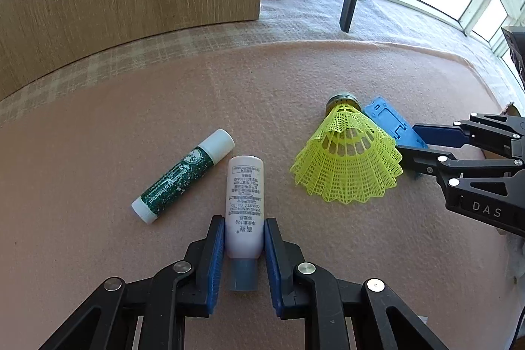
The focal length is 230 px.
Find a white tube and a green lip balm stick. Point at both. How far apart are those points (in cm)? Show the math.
White tube: at (244, 192), depth ~ 11.7 cm
Green lip balm stick: at (182, 177), depth ~ 12.3 cm
Offset in the image plane ~ 3.5 cm
Depth offset = 12.3 - 11.7 = 0.6 cm
Straight-line distance = sqrt(offset in the image plane**2 + depth offset**2) = sqrt(3.5**2 + 0.6**2) = 3.6 cm
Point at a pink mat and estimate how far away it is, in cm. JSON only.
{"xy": [93, 117], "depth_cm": 15.0}
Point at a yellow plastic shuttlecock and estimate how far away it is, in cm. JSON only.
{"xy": [347, 154], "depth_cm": 14.8}
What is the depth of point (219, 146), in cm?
13.3
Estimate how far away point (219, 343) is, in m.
0.098
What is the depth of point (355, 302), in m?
0.061
